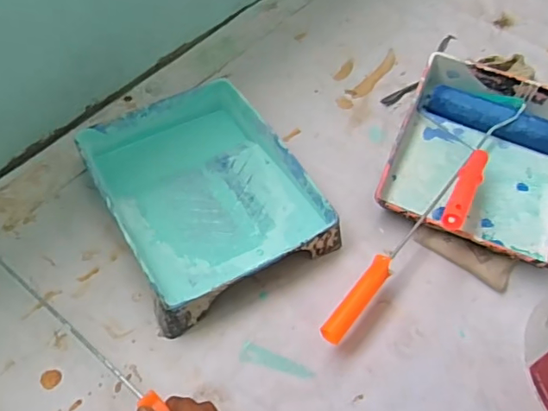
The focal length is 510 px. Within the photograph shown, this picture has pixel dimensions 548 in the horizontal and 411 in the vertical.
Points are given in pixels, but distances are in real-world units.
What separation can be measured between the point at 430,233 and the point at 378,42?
0.45 meters

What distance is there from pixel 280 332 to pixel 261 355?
0.128 ft

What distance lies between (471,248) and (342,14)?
584 mm

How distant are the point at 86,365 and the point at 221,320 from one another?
6.85 inches

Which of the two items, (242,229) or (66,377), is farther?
(242,229)

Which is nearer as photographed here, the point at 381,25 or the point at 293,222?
the point at 293,222

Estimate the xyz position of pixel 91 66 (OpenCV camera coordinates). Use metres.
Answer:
(-0.301, -0.230, 0.839)

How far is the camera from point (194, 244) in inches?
28.22

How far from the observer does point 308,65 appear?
98.7 centimetres

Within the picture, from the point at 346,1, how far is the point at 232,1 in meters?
0.25

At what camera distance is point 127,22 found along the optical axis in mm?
849

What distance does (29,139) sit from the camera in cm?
80.6

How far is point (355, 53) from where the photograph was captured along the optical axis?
39.54 inches

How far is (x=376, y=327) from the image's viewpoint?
2.311ft

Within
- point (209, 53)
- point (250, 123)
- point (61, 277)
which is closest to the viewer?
point (61, 277)

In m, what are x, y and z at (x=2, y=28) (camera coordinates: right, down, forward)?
(-0.365, -0.240, 0.682)

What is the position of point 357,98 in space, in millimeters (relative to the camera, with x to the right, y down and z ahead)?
(155, -200, 936)

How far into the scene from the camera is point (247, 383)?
0.65 metres

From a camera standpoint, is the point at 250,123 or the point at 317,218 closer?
the point at 317,218

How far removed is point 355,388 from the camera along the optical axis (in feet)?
2.13

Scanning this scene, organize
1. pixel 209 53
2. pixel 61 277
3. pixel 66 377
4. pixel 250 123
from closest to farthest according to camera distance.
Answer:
pixel 66 377 < pixel 61 277 < pixel 250 123 < pixel 209 53

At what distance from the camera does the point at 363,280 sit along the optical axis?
68.6 cm

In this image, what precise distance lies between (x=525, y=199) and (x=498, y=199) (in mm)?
40
